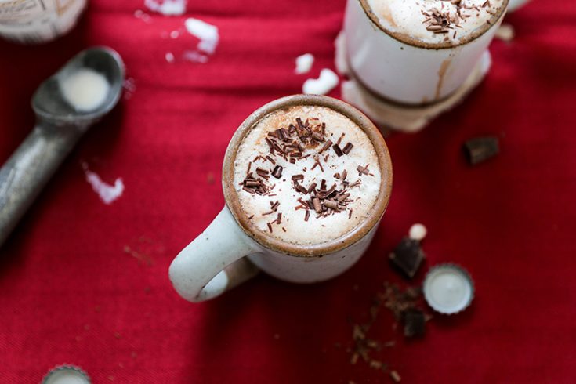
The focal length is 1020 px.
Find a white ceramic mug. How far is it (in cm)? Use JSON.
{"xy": [263, 248], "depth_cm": 53.4}
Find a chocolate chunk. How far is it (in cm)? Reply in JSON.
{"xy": [407, 256], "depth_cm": 60.6}
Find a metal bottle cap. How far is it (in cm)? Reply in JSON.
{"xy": [448, 288], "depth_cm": 60.5}
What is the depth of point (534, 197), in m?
0.625
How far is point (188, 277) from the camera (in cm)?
54.4
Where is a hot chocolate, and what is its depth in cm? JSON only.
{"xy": [307, 174], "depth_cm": 54.5}
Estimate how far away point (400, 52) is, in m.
0.573
